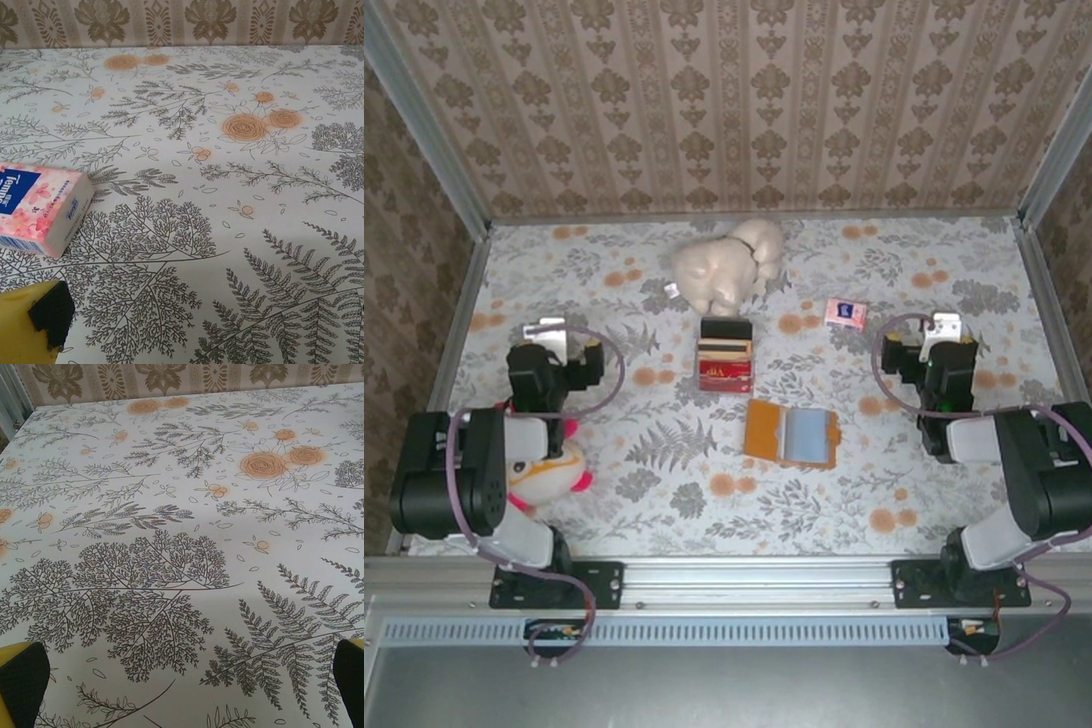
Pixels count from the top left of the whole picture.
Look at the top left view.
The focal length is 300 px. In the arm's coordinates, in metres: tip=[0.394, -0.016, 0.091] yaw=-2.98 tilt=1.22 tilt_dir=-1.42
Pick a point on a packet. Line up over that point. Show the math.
Packet: at (25, 206)
Going straight down, the gripper lands at: (216, 360)
Offset right in the image ≈ -0.112 m
Offset up in the image ≈ 0.072 m
Image right, in the arm's axes = (cos(yaw), sin(yaw)) = (cos(-2.98), sin(-2.98)) = (-0.987, -0.161)
Image up, in the arm's axes = (-sin(yaw), cos(yaw)) = (0.161, -0.987)
Move = offset right × image right + offset up × image up = -0.112 × (-0.987, -0.161) + 0.072 × (0.161, -0.987) = (0.122, -0.053) m
Target = tip + move = (0.394, -0.016) + (0.122, -0.053) = (0.516, -0.069) m
Distance to move = √(0.122² + (-0.053)²) = 0.133 m
Already lined up (within 0.02 m)? 0.133 ≥ 0.02, so no
